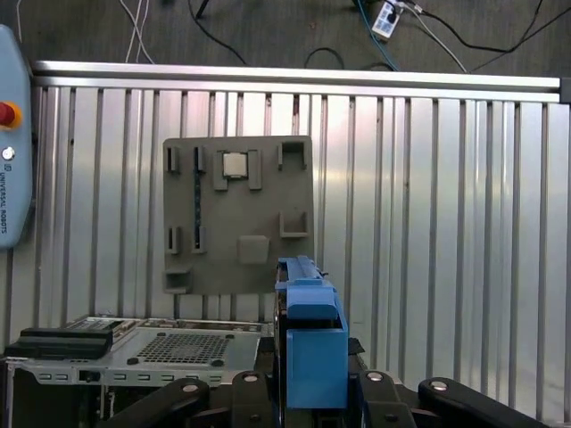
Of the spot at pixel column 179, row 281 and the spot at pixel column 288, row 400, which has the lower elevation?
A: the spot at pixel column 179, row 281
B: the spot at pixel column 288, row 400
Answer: A
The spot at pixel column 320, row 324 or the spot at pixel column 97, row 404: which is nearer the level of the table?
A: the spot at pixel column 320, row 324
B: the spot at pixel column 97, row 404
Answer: B
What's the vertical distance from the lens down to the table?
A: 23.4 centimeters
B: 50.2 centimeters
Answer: B
